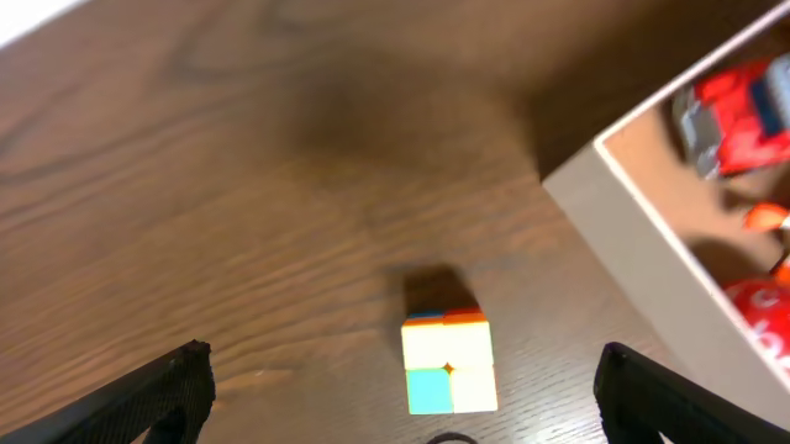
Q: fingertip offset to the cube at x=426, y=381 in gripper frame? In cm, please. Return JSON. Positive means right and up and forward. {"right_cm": 1.7, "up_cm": -10.6, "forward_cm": 9.2}
